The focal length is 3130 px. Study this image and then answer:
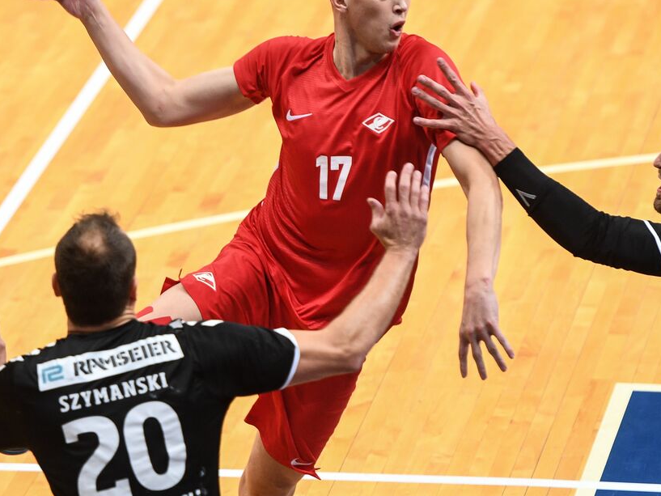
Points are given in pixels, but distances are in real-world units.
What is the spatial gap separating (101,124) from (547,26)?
3610 mm

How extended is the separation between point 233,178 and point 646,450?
18.1ft

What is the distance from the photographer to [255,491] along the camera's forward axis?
13.5 m

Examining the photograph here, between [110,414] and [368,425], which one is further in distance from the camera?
[368,425]

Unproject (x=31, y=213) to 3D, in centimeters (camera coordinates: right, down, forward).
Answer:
(-200, -23, 2093)

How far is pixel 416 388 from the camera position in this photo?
17.7 metres

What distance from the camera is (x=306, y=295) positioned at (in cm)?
1292

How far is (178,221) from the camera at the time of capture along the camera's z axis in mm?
20534

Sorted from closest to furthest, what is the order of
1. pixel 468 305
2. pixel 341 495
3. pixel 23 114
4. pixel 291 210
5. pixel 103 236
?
1. pixel 103 236
2. pixel 468 305
3. pixel 291 210
4. pixel 341 495
5. pixel 23 114

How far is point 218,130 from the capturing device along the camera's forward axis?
2232 cm

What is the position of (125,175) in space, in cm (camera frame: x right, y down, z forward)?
(-140, -49, 2145)

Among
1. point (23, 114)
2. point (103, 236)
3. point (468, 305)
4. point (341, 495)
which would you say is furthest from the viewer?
point (23, 114)

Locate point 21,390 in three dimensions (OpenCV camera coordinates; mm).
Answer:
(-920, 424, 9342)

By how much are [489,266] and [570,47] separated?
1247cm

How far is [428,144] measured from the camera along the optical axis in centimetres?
1222

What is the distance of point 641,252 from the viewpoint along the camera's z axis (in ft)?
36.9

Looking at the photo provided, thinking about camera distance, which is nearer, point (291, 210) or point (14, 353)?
point (291, 210)

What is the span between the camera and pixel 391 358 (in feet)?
59.6

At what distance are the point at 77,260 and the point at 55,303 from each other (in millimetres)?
10285

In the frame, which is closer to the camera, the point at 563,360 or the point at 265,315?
the point at 265,315

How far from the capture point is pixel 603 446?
1661 centimetres

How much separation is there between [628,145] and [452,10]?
334 centimetres

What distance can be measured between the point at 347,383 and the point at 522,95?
961 centimetres
